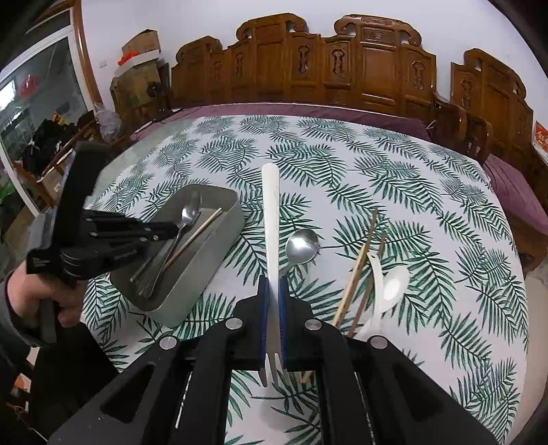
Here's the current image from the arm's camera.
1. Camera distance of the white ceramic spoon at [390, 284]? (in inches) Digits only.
8.6
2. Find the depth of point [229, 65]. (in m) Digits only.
1.202
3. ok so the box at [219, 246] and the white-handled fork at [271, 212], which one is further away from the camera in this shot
box
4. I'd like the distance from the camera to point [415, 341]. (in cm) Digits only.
17.7
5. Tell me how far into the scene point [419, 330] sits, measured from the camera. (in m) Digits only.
0.184
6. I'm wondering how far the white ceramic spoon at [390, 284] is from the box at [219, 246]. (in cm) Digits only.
22.2
